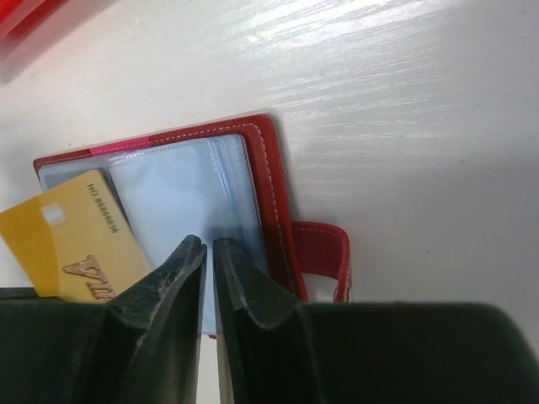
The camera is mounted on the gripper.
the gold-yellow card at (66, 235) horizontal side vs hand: left
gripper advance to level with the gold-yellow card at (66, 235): 0.6 inches
